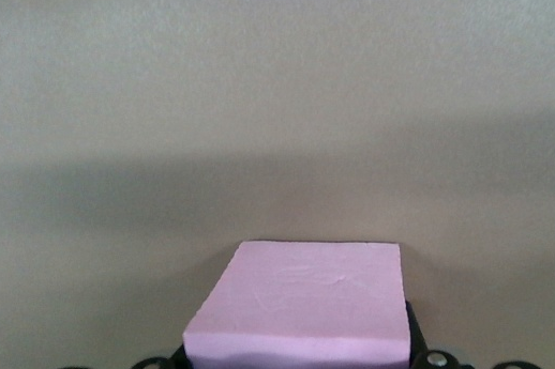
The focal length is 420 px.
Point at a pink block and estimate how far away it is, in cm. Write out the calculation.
Location: (298, 337)
Endpoints: (184, 332), (408, 332)
Apparent size = 408 - 184 = 224 px
Actual size ≈ 6.1 cm
Distance = focal length * actual size / apparent size = 420 * 6.1 / 224 = 11.4 cm
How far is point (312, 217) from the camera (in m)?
0.17
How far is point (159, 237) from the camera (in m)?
0.18
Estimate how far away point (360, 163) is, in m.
0.16
